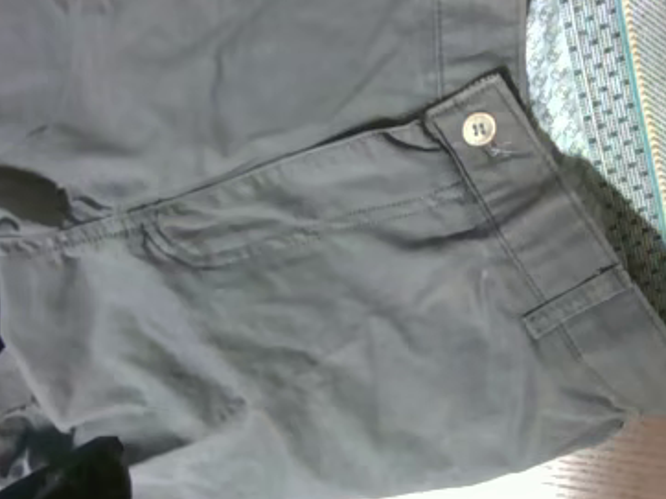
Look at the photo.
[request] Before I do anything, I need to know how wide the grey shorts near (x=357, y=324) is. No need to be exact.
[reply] approx. 0.19 metres
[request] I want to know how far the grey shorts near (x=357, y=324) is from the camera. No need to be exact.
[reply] approx. 0.32 metres
